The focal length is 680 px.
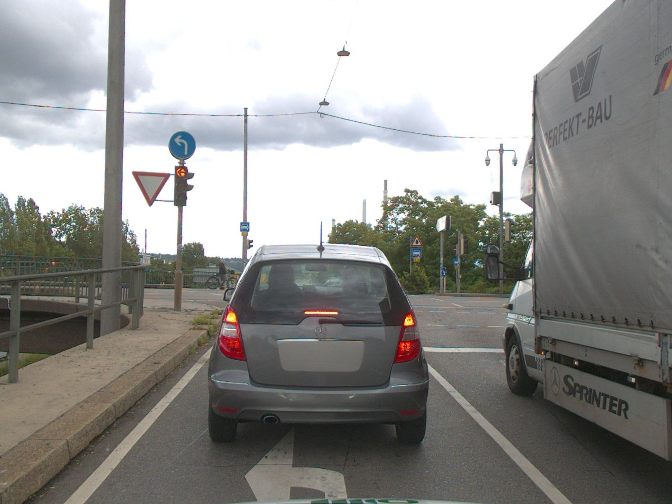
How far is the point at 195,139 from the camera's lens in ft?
50.5

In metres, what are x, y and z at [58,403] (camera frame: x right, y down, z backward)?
(-2.40, 1.25, -5.84)

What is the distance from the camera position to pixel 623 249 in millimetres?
4593

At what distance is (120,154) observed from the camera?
11506 mm

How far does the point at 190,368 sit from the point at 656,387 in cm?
581

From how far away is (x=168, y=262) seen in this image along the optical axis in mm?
38032

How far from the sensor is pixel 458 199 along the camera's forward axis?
61.7 m

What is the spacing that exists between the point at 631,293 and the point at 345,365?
6.86 ft

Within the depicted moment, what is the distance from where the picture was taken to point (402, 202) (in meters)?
73.4

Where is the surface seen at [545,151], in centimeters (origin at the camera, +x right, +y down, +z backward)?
(188, -86, -610)

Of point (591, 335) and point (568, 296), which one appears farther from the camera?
point (568, 296)

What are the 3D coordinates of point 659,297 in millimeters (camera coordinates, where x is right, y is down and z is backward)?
(1981, 265, -4177)

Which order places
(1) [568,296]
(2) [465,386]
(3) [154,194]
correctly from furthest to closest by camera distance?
(3) [154,194]
(2) [465,386]
(1) [568,296]

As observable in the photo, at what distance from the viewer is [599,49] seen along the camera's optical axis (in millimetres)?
5144

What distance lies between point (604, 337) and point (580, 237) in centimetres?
76

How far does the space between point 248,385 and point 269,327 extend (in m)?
0.43

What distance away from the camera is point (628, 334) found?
4.63m

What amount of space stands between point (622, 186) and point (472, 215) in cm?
5436

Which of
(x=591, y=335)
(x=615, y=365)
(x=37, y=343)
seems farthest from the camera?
(x=37, y=343)

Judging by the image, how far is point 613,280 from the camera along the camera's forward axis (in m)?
4.77

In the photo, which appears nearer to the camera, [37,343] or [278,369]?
[278,369]

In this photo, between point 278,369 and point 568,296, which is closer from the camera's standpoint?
point 278,369

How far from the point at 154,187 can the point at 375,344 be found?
35.9ft
